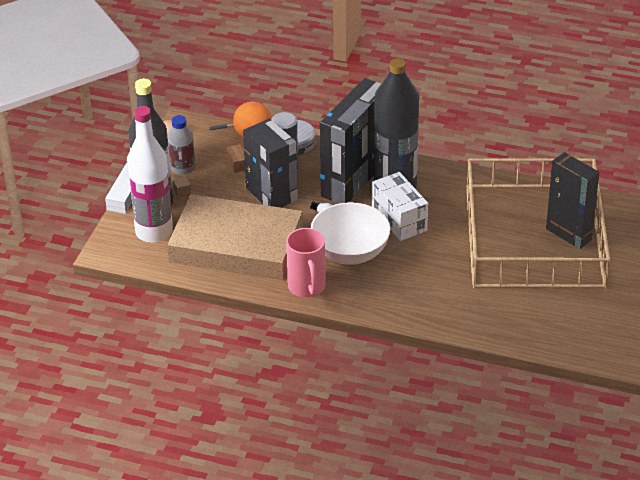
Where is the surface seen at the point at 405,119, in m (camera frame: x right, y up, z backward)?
(0.168, 0.237, -3.564)

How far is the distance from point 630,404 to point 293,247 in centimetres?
133.1

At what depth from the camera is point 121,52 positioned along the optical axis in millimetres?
4802

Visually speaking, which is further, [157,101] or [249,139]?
[157,101]

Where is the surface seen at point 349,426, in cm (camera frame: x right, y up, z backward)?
(7.2, -45.5, -441.6)

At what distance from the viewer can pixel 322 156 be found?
3632mm

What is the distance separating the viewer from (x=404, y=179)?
3.63 m

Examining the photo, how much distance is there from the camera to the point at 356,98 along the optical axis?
3633 millimetres

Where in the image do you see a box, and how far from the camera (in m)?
(572, 200), 3.519 m

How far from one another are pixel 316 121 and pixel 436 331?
1986mm

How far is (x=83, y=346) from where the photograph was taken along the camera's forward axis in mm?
4633

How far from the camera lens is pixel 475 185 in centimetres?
371.6

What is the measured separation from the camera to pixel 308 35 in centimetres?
563.7

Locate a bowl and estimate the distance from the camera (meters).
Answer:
(352, 232), 3.612 meters

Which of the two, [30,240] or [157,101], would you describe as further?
[157,101]

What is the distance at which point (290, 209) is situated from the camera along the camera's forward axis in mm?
3607

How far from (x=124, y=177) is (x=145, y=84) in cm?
28.2

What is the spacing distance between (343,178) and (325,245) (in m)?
0.15

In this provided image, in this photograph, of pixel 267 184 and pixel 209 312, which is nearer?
pixel 267 184
